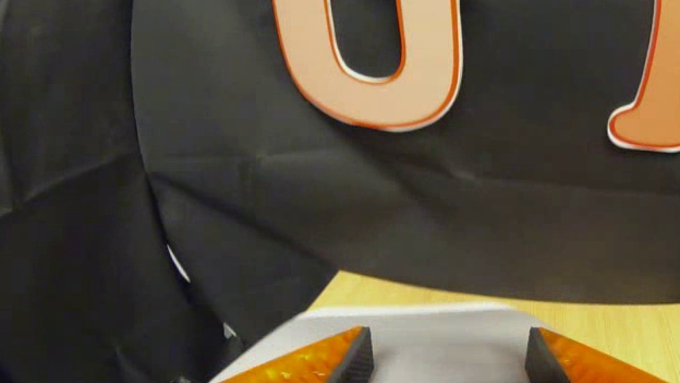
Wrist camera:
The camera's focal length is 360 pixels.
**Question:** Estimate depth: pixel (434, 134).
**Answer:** 0.446 m

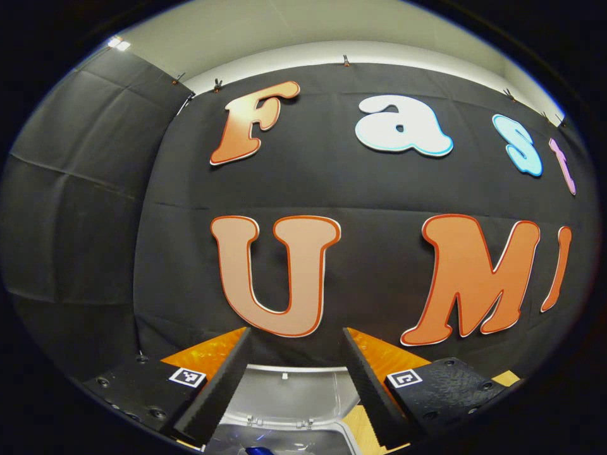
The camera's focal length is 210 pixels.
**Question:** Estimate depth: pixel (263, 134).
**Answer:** 0.529 m

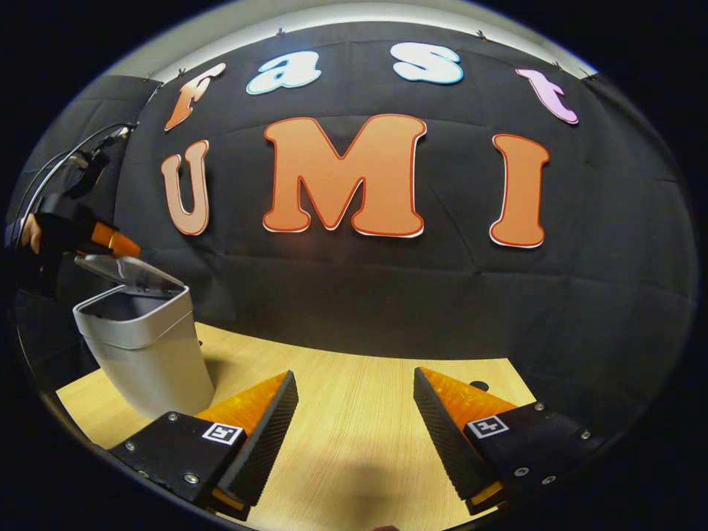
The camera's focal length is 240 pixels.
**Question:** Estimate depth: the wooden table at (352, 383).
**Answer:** 0.472 m

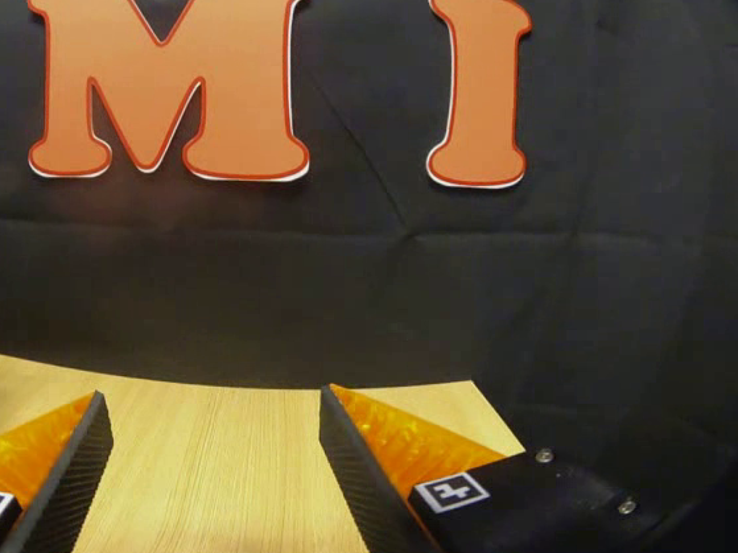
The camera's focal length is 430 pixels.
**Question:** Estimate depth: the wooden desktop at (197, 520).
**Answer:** 0.356 m

